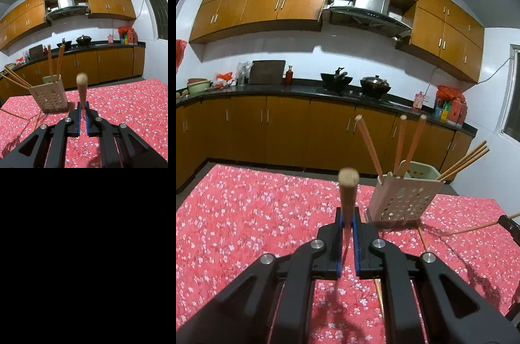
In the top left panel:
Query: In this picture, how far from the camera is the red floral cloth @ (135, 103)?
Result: 29.3 cm
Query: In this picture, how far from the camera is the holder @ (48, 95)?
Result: 27.1 cm
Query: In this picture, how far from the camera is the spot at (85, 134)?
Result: 21.6 cm
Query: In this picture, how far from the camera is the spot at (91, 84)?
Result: 163.2 cm
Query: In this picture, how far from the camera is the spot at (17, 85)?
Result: 142.5 cm
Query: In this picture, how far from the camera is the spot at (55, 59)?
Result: 129.2 cm
